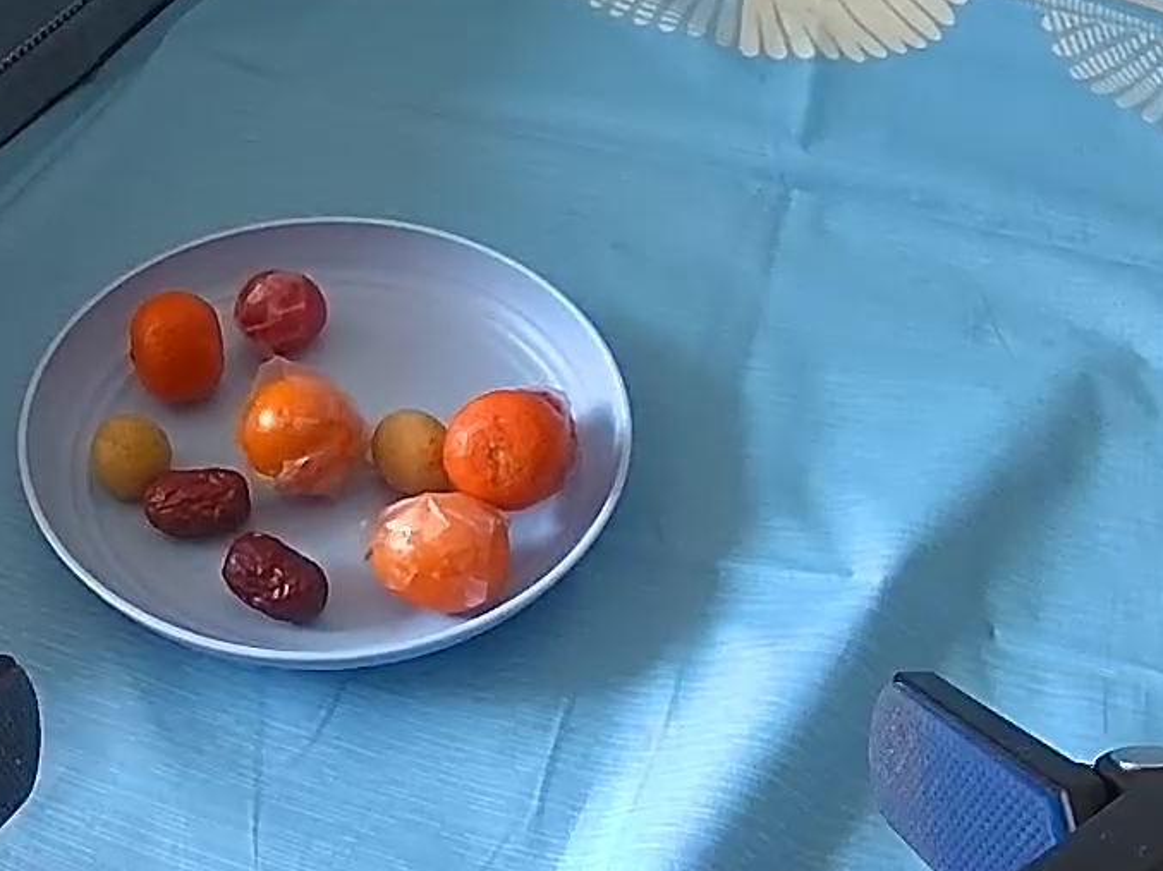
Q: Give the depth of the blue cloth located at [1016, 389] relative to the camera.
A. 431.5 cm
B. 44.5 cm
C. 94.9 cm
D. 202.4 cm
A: B
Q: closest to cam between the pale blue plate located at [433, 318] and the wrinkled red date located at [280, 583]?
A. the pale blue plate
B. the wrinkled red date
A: B
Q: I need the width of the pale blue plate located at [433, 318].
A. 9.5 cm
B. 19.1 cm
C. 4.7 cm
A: B
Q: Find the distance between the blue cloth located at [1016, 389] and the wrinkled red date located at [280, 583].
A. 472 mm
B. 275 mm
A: B
